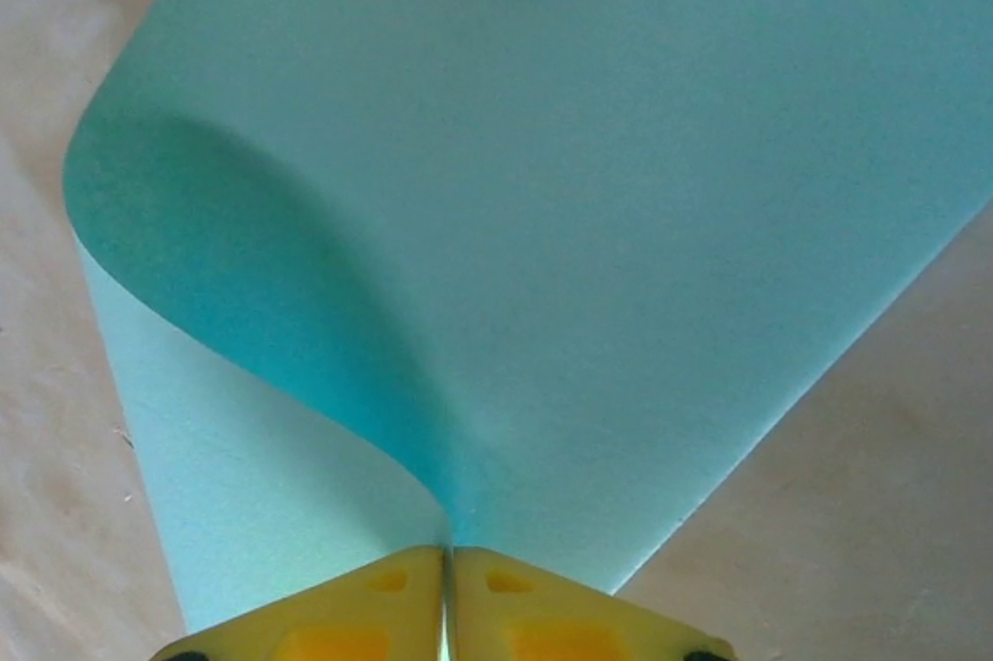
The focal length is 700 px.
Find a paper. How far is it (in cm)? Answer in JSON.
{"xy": [537, 222], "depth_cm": 8.5}
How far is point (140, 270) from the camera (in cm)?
11.3
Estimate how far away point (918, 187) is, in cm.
6.9
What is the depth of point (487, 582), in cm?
7.9
